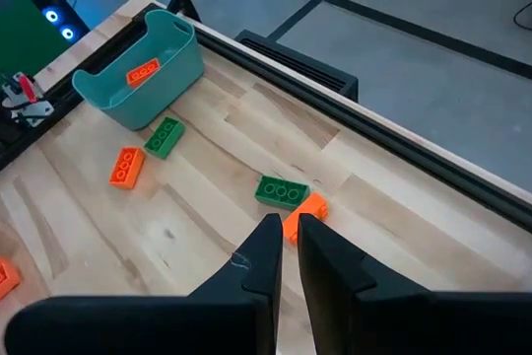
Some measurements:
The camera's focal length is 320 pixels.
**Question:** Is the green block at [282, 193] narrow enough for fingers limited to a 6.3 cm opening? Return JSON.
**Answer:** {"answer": true}

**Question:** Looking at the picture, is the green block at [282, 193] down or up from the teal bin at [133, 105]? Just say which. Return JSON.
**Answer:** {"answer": "down"}

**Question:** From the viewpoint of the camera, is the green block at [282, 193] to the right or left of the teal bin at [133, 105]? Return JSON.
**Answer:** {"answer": "right"}

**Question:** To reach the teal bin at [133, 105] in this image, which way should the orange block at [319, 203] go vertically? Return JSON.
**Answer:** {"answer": "up"}

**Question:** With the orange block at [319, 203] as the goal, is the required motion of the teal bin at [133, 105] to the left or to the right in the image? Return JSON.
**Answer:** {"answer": "right"}

